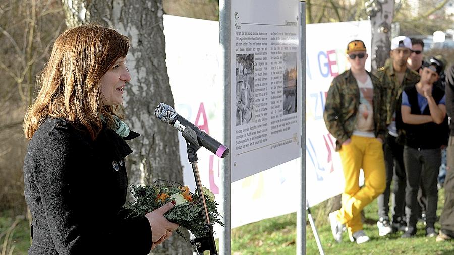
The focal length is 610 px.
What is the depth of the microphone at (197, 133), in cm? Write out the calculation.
Opposite edges: (156, 107), (225, 157)
Physical size across the view ~ 33.4 cm
Apparent size = sqrt((225 - 156)**2 + (157 - 107)**2) = 85 px
Depth = focal length * physical size / apparent size = 610 * 33.4 / 85 = 239.7 cm
